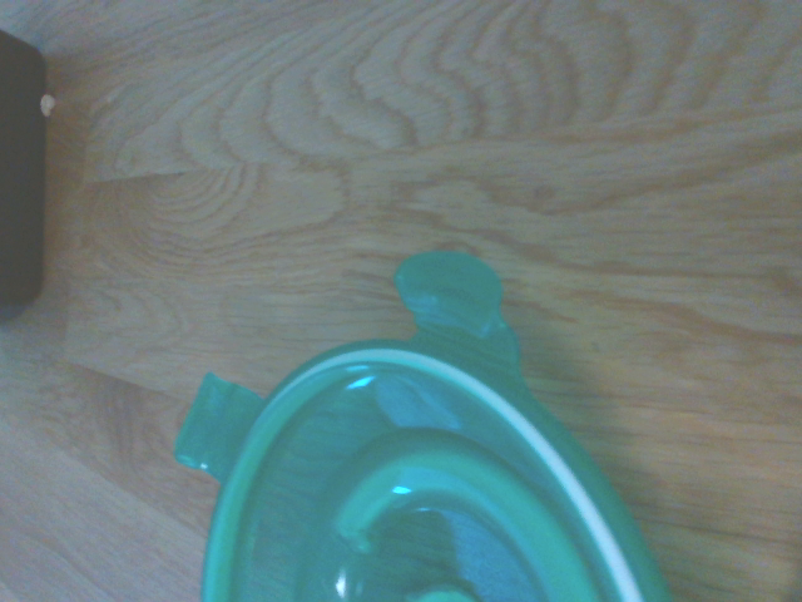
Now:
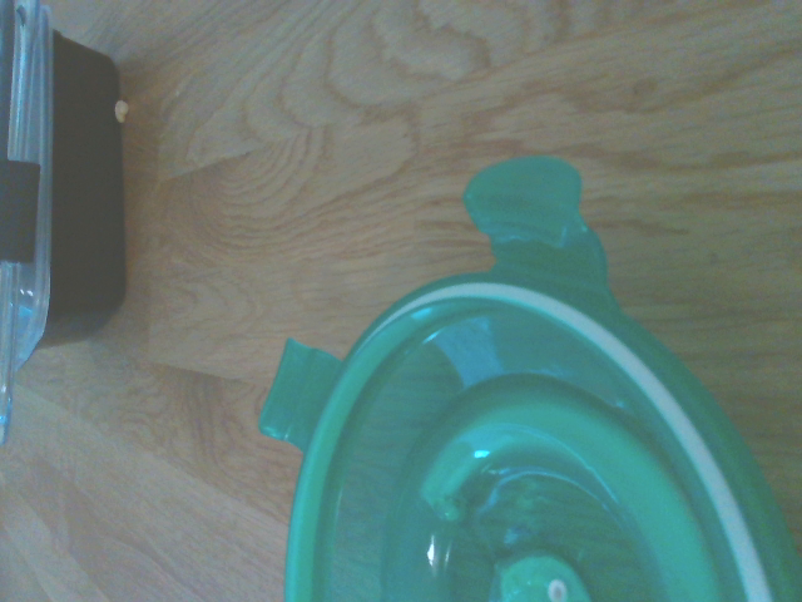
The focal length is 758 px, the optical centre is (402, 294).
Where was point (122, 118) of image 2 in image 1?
[47, 112]
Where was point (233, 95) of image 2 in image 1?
[168, 115]
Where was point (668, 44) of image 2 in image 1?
[567, 160]
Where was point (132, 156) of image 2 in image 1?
[55, 152]
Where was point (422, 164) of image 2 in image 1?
[352, 219]
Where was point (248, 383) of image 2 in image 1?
[171, 396]
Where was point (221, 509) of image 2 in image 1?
[137, 513]
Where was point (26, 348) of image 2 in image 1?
out of view
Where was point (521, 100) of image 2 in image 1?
[443, 180]
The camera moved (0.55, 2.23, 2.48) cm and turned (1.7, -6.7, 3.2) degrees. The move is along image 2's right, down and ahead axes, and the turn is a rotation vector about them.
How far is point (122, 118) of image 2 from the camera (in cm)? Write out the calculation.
In image 1: (47, 112)
Lens distortion: small
With the camera's turn undone = (47, 112) rotated by (-1.7, 6.7, -3.2) degrees = (143, 160)
Parallax in y = 160 - 118 = 42 px
Pixels from centre = 160 - 294 = -134 px
Depth = (focal length × move down - pixels from centre × move ahead) / parallax = (758 × 2.23 - (-134) × 2.48) / 42 = (1690.34 - (-332.32)) / 42 = 2022.66 / 42 = 48.2 cm
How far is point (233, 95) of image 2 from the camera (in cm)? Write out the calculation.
In image 1: (168, 115)
Lens distortion: small
With the camera's turn undone = (168, 115) rotated by (-1.7, 6.7, -3.2) degrees = (255, 154)
Parallax in y = 154 - 95 = 59 px
Pixels from centre = 154 - 294 = -140 px
Depth = (focal length × move down - pixels from centre × move ahead) / parallax = (758 × 2.23 - (-140) × 2.48) / 59 = (1690.34 - (-347.2)) / 59 = 2037.54 / 59 = 34.5 cm
